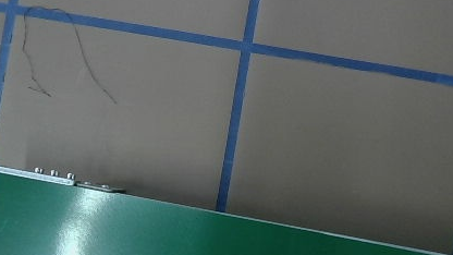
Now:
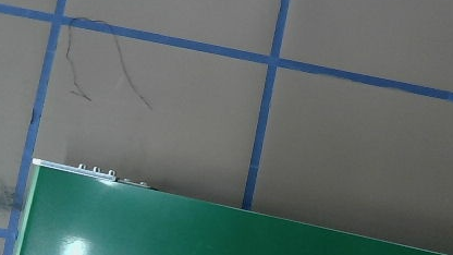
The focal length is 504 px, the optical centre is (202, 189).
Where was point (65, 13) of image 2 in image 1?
[20, 2]
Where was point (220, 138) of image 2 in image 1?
[191, 133]
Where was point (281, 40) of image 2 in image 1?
[254, 24]
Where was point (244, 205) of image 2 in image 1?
[218, 204]
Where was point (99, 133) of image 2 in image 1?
[61, 131]
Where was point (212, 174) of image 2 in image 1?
[184, 172]
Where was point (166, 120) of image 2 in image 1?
[132, 115]
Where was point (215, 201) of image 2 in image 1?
[187, 200]
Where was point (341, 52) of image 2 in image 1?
[319, 35]
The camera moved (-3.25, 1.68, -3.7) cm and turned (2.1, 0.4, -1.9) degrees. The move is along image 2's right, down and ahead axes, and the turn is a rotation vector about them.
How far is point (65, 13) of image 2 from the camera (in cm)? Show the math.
Same point in image 1: (20, 2)
Lens distortion: small
With the camera's turn undone = (20, 2) rotated by (-2.1, -0.4, 1.9) degrees = (24, 16)
Disparity in x = 24 - 65 = -41 px
Pixels from centre = 24 - 202 = -178 px
Depth = (focal length * move right - pixels from centre * move ahead) / disparity = (504 * (-3.25) - (-178) * (-3.7)) / (-41) = (-1638 - 658.6) / (-41) = -2296.6 / (-41) = 56.0 cm
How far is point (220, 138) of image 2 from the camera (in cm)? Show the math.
Same point in image 1: (191, 133)
Lens distortion: small
With the camera's turn undone = (191, 133) rotated by (-2.1, -0.4, 1.9) degrees = (189, 151)
Disparity in x = 189 - 220 = -31 px
Pixels from centre = 189 - 202 = -13 px
Depth = (focal length * move right - pixels from centre * move ahead) / disparity = (504 * (-3.25) - (-13) * (-3.7)) / (-31) = (-1638 - 48.1) / (-31) = -1686.1 / (-31) = 54.4 cm
